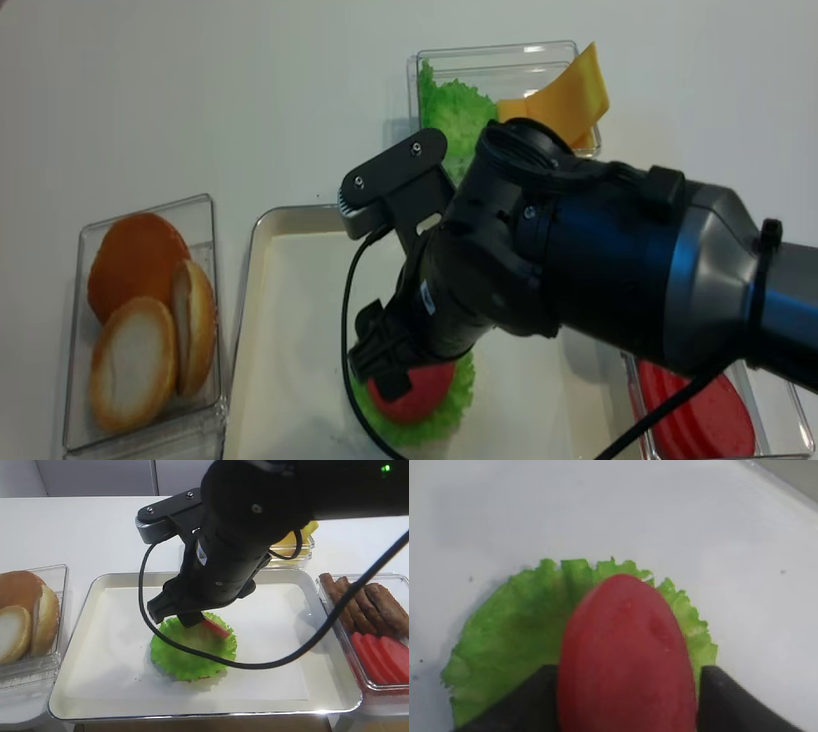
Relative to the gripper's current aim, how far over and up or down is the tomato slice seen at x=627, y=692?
0.1 centimetres left; 0.5 centimetres up.
